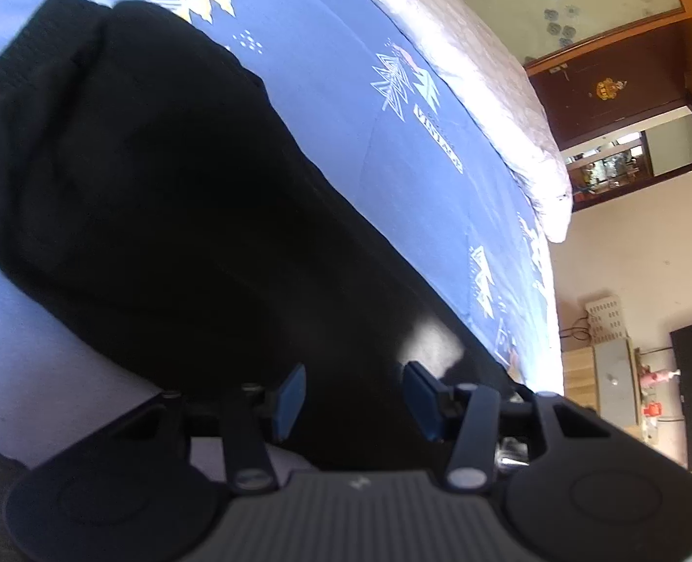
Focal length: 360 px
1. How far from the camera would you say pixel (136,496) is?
0.049 meters
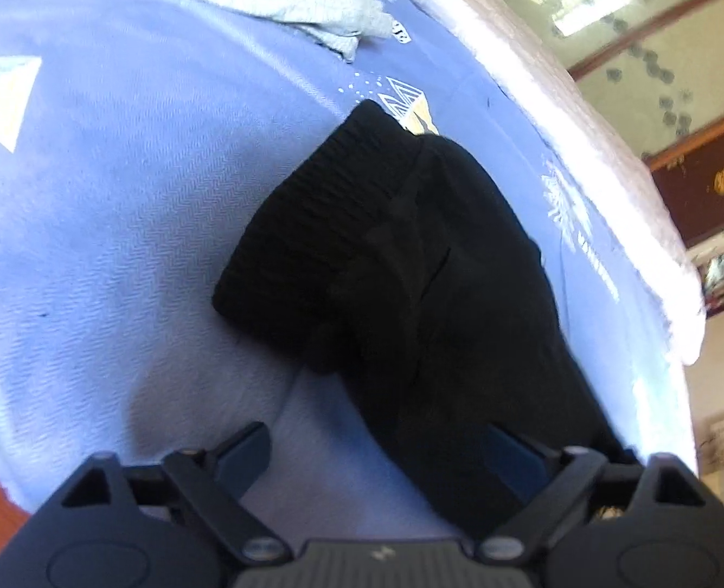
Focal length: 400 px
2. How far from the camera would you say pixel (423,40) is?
0.512 meters
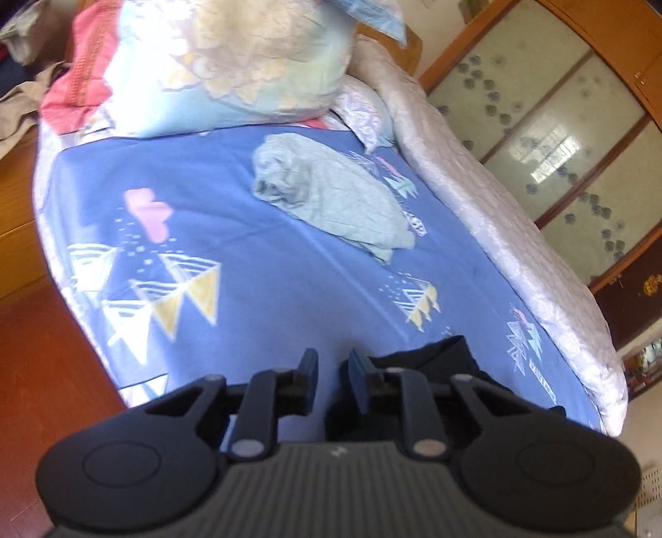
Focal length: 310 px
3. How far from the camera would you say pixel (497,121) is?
1.599 meters
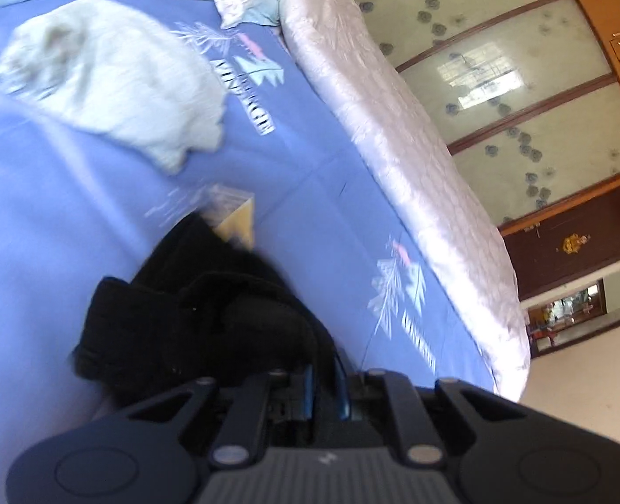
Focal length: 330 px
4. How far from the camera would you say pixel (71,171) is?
0.231 meters
